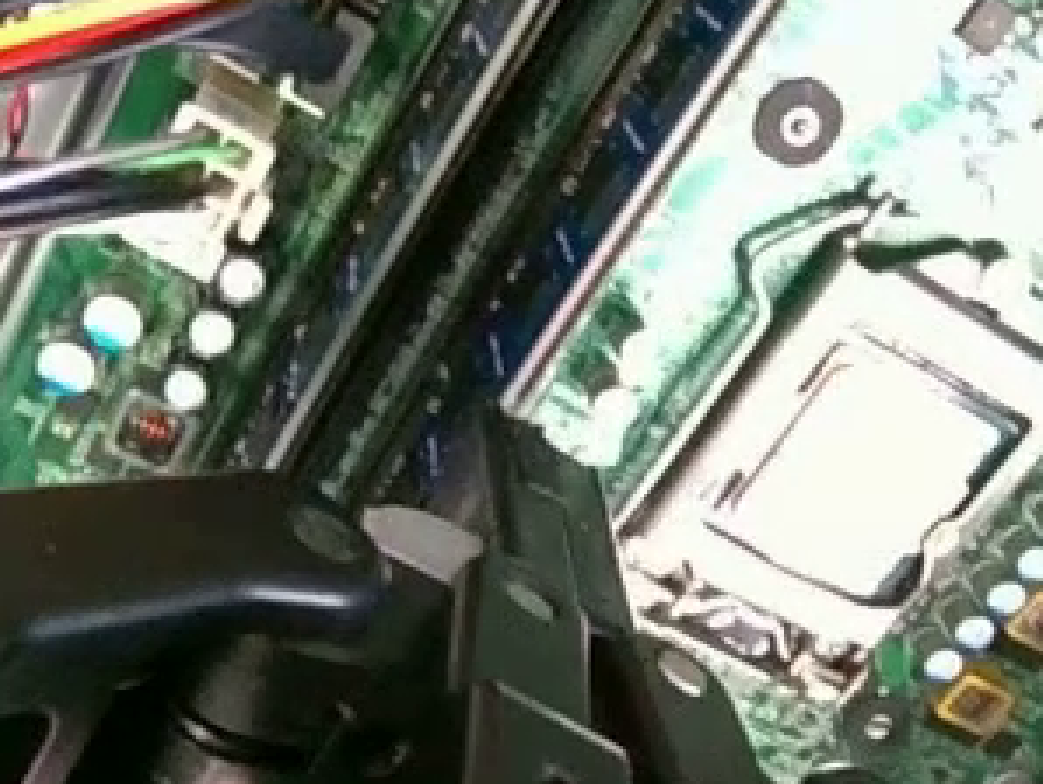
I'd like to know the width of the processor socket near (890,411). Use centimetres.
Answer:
5.4 cm.
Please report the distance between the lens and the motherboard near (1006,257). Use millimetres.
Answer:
193 mm.
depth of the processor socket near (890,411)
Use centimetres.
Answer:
20.1 cm.
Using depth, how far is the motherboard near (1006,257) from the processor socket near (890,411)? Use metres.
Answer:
0.026 m.
